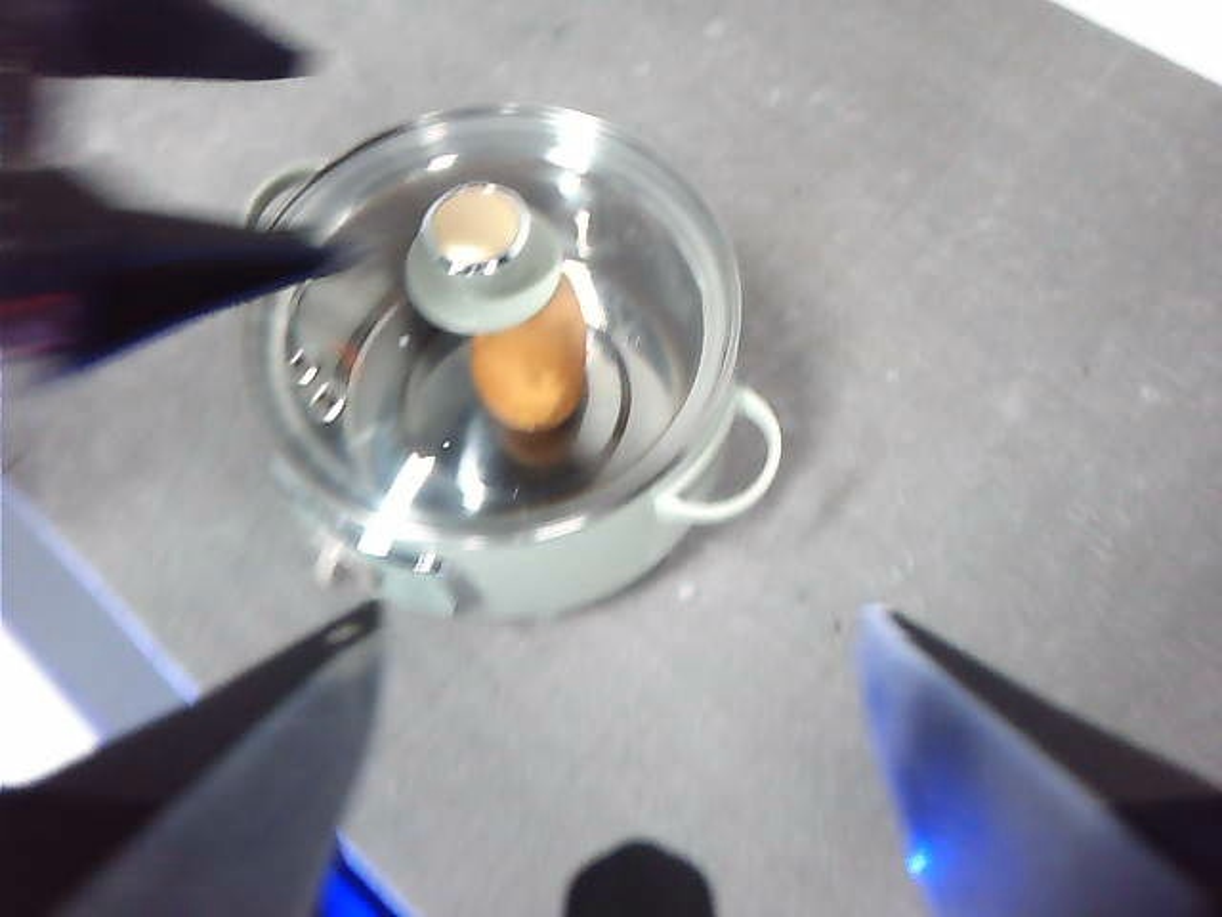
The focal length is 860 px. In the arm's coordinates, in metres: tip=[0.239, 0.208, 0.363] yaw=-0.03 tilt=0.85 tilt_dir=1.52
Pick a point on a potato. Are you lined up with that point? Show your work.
Potato: pixel (529, 377)
Where the gripper would land if lowered vertically: (594, 818)
Offset right in the image ≈ -0.041 m
Offset up in the image ≈ 0.200 m
Image right, in the arm's axes = (cos(yaw), sin(yaw)) = (cos(-0.03), sin(-0.03)) = (1.000, -0.030)
Image up, in the arm's axes = (-sin(yaw), cos(yaw)) = (0.030, 1.000)
Move = offset right × image right + offset up × image up = -0.041 × (1.000, -0.030) + 0.200 × (0.030, 1.000) = (-0.035, 0.201) m
Goal = tip + move = (0.239, 0.208) + (-0.035, 0.201) = (0.204, 0.409) m
Length of the move = √((-0.035)² + 0.201²) = 0.204 m
Lined up (within 0.02 m)? 0.204 ≥ 0.02, so no
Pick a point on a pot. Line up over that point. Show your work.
Pot: pixel (571, 554)
Where the gripper would land if lowered vertically: (594, 818)
Offset right in the image ≈ -0.015 m
Offset up in the image ≈ 0.103 m
Image right, in the arm's axes = (cos(yaw), sin(yaw)) = (cos(-0.03), sin(-0.03)) = (1.000, -0.030)
Image up, in the arm's axes = (-sin(yaw), cos(yaw)) = (0.030, 1.000)
Move = offset right × image right + offset up × image up = -0.015 × (1.000, -0.030) + 0.103 × (0.030, 1.000) = (-0.012, 0.103) m
Goal = tip + move = (0.239, 0.208) + (-0.012, 0.103) = (0.227, 0.311) m
Length of the move = √((-0.012)² + 0.103²) = 0.104 m
Already lined up (within 0.02 m)? 0.104 ≥ 0.02, so no
